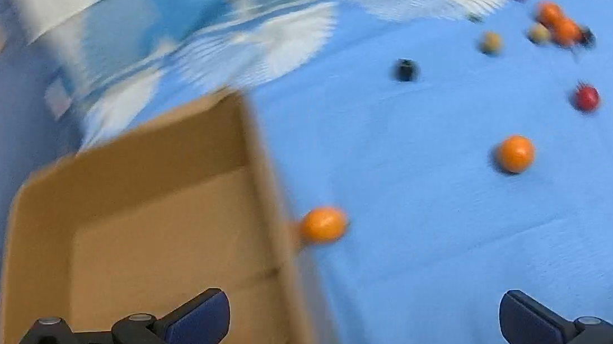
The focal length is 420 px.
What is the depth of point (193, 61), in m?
0.58
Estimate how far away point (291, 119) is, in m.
0.48
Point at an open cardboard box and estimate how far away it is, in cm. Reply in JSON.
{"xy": [165, 244], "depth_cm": 37.5}
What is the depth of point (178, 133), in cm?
35.6
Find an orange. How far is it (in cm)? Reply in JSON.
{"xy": [324, 224], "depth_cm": 37.7}
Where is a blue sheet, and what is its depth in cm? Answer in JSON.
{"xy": [434, 255], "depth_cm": 36.4}
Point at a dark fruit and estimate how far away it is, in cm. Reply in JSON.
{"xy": [406, 70], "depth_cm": 48.1}
